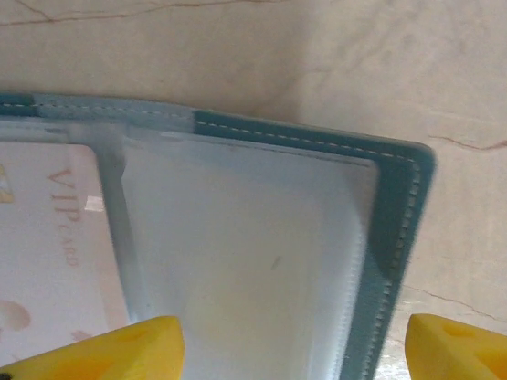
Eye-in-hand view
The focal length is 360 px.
Input: Does the pale VIP card near (61,298) have to shift right to be in line with the gripper, which stays put? Answer in JSON.
Output: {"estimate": true}
Input: What camera-frame translation would place the card holder near (265,233) exactly where the pale VIP card near (61,298) is (left/right, up/down, forward/back)? Use cm. Count right and down and forward as positive. Answer in JSON.
Output: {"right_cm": -6.9, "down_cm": 2.3, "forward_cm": 0.7}
